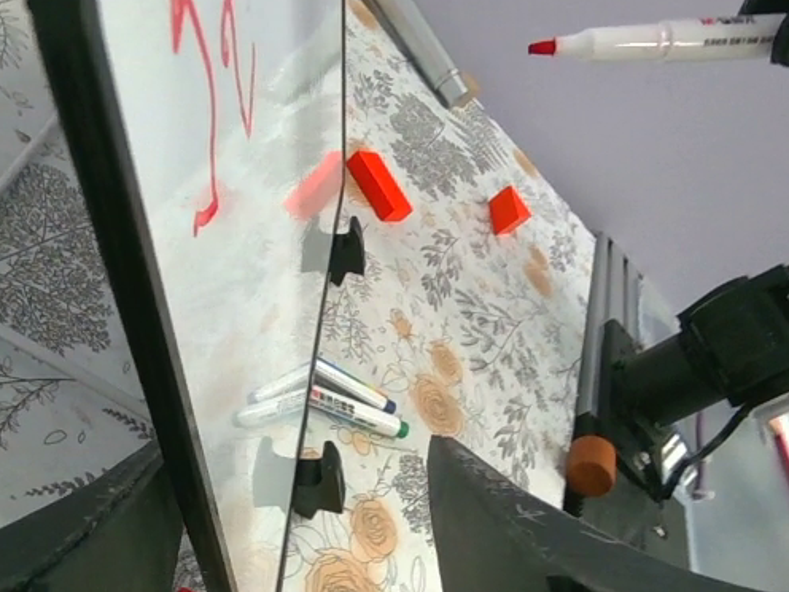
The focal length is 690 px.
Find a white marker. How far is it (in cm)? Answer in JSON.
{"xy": [726, 38], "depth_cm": 17.0}
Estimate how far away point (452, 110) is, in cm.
68.2
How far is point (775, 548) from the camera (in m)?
0.65
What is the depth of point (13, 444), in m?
0.22
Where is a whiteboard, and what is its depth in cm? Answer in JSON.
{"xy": [225, 43], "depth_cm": 11.1}
